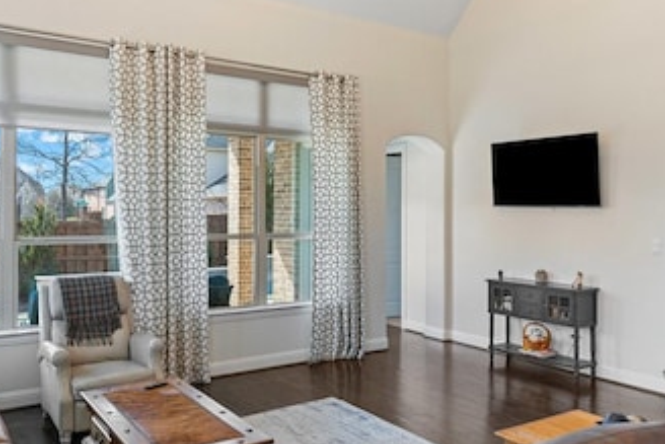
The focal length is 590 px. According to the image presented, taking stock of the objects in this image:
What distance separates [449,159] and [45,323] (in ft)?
14.9

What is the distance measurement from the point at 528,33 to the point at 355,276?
2966mm

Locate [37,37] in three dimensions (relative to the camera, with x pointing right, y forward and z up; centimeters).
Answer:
(-229, 441, 143)

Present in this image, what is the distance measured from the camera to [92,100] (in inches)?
190

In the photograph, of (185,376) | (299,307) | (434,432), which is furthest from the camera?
(299,307)

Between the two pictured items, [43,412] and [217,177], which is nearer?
[43,412]

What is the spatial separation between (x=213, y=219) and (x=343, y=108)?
5.62ft

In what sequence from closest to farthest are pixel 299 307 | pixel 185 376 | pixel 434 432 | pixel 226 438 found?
pixel 226 438 → pixel 434 432 → pixel 185 376 → pixel 299 307

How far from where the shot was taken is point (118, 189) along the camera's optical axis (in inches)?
184

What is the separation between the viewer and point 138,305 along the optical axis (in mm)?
4736

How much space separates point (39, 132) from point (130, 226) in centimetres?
107

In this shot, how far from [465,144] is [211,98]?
9.40 ft

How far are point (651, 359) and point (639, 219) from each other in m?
1.14

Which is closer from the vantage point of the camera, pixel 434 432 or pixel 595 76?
pixel 434 432

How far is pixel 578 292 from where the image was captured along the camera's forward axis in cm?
526

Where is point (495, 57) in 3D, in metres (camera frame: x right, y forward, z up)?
(1.70, 6.28, 1.73)

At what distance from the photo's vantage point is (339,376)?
5483 millimetres

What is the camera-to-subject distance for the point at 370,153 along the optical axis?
626cm

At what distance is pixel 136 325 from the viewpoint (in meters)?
4.71

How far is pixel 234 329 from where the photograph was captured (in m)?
5.55

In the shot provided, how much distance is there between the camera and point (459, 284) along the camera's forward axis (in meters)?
6.76

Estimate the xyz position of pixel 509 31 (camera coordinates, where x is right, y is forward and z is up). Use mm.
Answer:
(1800, 6118, 1958)

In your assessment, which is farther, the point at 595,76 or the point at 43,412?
the point at 595,76
